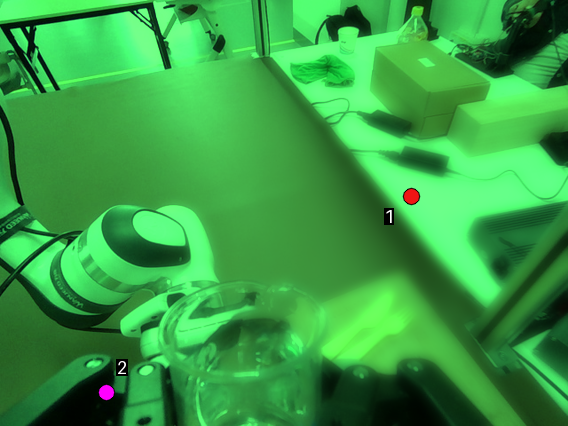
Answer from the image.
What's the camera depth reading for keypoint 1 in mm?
The depth is 739 mm.

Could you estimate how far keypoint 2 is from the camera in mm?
Keypoint 2 sits about 100 mm away.

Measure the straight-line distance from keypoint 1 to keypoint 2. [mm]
About 721 mm.

